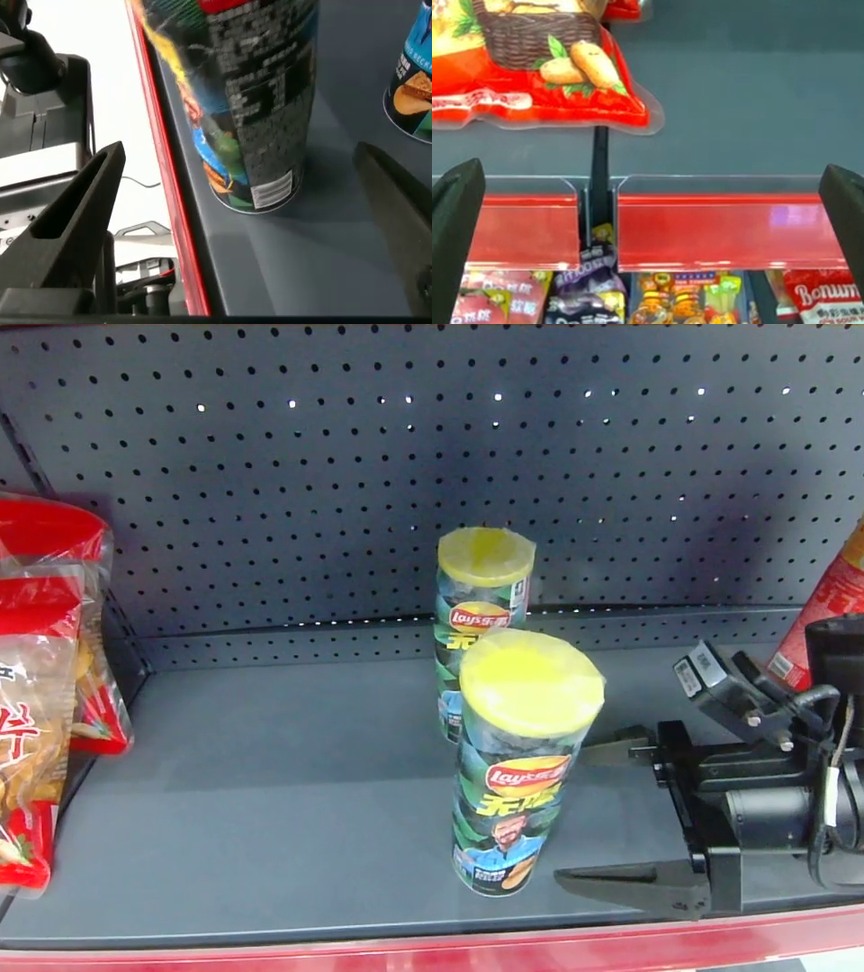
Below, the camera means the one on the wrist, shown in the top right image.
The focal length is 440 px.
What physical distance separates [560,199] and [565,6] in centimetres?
10.2

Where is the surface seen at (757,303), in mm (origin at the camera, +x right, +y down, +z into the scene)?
(152, 197, 598)

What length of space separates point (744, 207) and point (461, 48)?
16.9 cm

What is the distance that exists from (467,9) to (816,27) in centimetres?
25.0

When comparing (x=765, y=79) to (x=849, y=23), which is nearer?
(x=765, y=79)

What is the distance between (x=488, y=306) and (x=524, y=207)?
16.10 inches

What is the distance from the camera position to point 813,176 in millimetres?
223

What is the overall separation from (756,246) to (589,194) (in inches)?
3.48

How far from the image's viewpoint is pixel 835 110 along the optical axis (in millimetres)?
269

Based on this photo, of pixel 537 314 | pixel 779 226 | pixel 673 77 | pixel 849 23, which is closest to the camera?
pixel 779 226

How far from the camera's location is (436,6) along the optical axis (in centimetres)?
23.2

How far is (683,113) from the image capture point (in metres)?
0.26

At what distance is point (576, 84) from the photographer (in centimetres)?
24.3

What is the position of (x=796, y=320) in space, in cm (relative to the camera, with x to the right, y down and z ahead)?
(20.1, 21.6, 58.4)

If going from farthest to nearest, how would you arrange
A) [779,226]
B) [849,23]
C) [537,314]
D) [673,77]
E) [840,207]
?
[537,314], [849,23], [673,77], [779,226], [840,207]

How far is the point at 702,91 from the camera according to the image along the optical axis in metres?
0.28

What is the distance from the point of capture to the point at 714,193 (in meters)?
0.21

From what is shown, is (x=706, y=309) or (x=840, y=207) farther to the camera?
(x=706, y=309)

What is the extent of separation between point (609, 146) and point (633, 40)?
0.385 feet

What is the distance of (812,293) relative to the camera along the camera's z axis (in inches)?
23.08

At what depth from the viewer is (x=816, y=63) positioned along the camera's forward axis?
0.31 m

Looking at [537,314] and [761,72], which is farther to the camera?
[537,314]

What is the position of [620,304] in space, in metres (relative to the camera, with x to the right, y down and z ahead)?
(-0.036, 0.190, 0.563)
